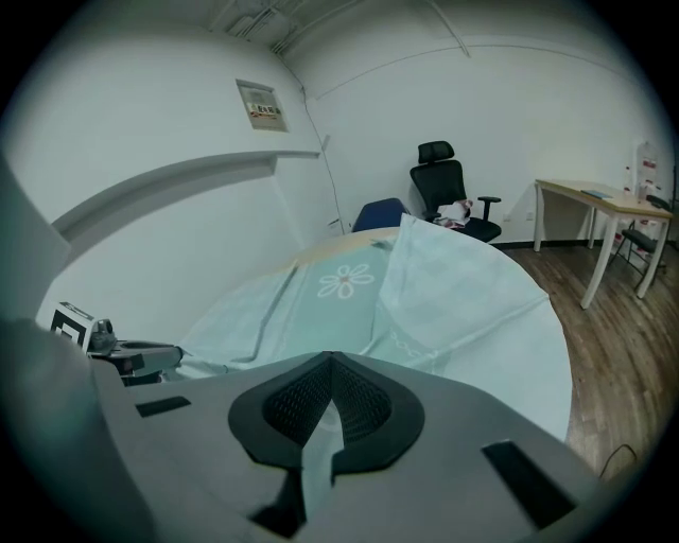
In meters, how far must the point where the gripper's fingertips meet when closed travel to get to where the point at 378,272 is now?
0.32

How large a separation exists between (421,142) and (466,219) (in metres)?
0.80

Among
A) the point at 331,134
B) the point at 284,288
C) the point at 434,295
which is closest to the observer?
the point at 434,295

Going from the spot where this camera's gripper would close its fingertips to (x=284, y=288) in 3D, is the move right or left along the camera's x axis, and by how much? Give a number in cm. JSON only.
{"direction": "left", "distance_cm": 16.3}

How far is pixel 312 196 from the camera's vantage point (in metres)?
1.48

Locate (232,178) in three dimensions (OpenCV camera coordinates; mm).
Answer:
(-711, -646, 903)

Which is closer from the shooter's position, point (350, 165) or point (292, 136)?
point (292, 136)

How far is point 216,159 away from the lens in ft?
2.36

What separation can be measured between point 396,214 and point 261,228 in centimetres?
95.0

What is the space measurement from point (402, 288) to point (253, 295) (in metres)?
0.50

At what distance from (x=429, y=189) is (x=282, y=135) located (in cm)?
133.6

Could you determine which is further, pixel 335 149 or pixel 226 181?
pixel 335 149

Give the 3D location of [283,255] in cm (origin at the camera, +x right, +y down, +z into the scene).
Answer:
(-43.5, -14.5, 128.7)

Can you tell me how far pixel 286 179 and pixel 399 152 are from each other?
1.08 meters

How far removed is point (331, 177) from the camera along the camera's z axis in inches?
65.43

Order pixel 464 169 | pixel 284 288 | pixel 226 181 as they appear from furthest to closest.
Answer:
pixel 464 169
pixel 226 181
pixel 284 288

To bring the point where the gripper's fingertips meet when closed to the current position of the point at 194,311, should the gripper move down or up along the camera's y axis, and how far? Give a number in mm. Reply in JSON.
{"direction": "down", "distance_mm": 163}

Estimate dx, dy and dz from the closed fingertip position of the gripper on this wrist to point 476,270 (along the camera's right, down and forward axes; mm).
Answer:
(288, -56, 157)

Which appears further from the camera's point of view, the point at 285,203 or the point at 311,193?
the point at 311,193

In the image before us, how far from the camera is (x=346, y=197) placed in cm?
172.6

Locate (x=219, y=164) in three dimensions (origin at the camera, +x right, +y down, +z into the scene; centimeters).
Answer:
(-76.9, -70.6, 79.9)

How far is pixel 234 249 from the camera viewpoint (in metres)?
0.94

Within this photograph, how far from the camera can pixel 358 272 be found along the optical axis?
1.434 feet

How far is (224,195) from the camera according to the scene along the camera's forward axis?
86.7cm

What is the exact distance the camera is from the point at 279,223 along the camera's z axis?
126.0 centimetres

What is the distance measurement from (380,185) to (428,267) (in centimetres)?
150.0

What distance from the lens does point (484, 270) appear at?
25.6 cm
